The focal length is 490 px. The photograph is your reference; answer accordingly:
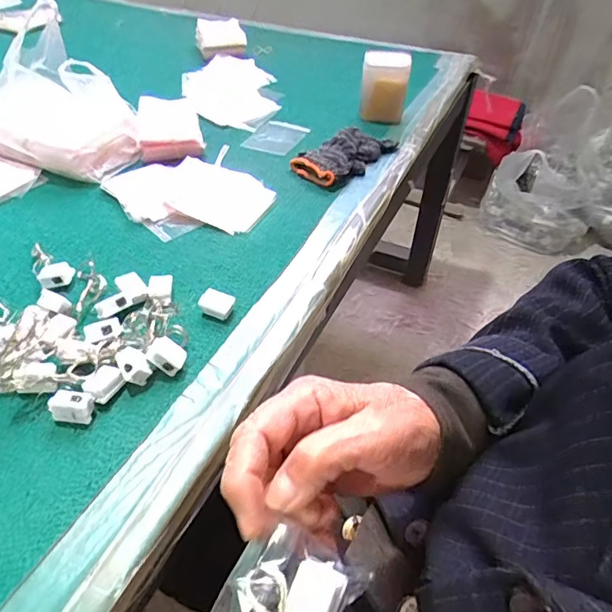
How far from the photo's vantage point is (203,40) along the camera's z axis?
0.907 m

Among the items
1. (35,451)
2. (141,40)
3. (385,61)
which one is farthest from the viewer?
(141,40)

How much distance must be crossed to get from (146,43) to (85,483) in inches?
36.06

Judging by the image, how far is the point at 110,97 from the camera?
611 millimetres

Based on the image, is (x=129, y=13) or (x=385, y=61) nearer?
(x=385, y=61)

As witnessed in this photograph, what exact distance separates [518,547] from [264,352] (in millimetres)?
242

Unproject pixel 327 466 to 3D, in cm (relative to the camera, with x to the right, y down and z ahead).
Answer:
(1.0, 7.1, 21.6)

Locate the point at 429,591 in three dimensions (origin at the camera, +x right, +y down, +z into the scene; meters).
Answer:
(0.053, 0.124, 0.214)

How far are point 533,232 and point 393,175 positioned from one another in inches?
38.82

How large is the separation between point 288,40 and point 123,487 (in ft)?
3.045

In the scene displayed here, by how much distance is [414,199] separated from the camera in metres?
1.655

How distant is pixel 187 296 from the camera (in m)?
0.447

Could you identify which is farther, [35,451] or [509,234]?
[509,234]

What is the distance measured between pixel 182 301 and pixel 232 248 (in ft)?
0.289

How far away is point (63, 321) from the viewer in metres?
0.399

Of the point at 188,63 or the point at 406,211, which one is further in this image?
the point at 406,211

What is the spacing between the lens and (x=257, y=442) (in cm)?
21.9

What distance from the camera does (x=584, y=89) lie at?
128.7 centimetres

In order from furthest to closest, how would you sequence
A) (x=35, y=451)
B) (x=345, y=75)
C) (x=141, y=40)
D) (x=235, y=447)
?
(x=141, y=40)
(x=345, y=75)
(x=35, y=451)
(x=235, y=447)

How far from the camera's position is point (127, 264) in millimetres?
478

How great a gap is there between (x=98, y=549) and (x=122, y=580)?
24 mm

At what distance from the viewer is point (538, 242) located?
1.444 meters

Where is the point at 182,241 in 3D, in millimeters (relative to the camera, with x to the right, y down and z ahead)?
(-128, -67, 505)
